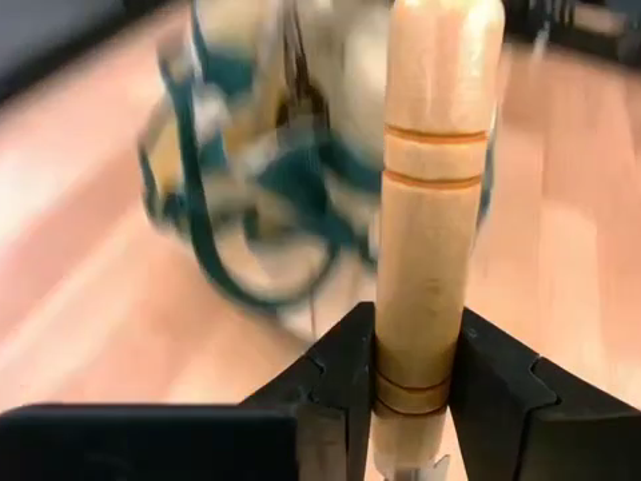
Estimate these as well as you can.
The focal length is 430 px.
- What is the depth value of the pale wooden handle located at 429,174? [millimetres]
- 71 mm
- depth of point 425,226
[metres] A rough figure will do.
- 0.07 m
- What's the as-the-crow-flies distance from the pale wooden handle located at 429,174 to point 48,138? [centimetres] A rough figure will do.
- 36 cm
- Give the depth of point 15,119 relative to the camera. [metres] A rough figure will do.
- 0.36 m
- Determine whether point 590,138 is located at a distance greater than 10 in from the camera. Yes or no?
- Yes
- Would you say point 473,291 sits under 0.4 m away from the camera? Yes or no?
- Yes
